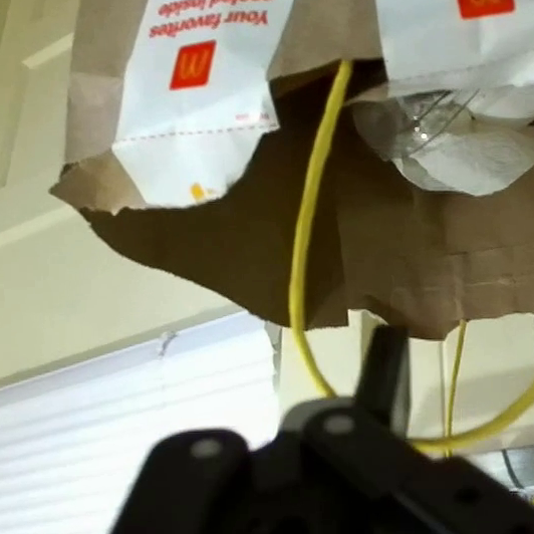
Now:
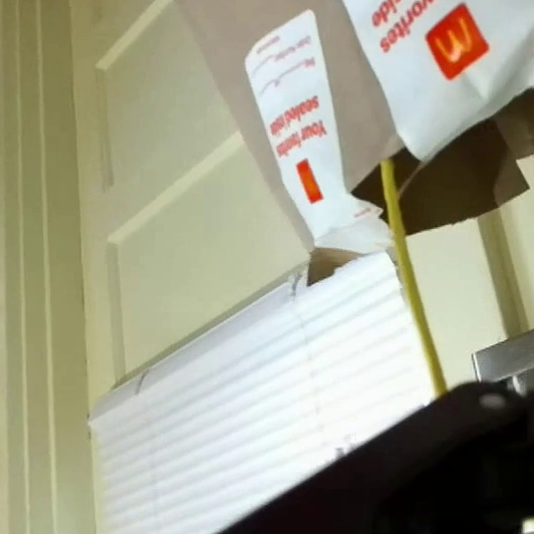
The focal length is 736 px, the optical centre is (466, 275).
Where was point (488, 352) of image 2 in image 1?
hidden
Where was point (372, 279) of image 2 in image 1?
[247, 359]
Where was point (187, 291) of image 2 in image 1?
[51, 318]
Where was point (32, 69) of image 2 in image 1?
out of view
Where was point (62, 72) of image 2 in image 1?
out of view
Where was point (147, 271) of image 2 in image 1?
[14, 286]
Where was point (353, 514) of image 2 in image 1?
on the gripper
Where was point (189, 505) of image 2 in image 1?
out of view
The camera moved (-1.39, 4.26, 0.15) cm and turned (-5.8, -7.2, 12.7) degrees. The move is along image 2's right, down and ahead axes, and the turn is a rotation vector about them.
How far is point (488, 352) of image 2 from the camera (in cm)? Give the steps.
Match in image 1: hidden, so can't triangulate
Estimated depth ≈ 50.3 cm
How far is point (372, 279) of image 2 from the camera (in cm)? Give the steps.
Match in image 1: (247, 359)
Lens distortion: small
Without the rotation = (247, 359) rotated by (5.8, 7.2, -12.7) degrees = (360, 318)
Parallax in y = 318 - 279 = 39 px
Pixels from centre = 318 - 275 = 43 px
Depth = (focal length · move down - pixels from centre · move ahead) / parallax = (736 · 4.26 - 43 · 0.15) / 39 = (3135.36 - 6.45) / 39 = 3128.91 / 39 = 80.2 cm
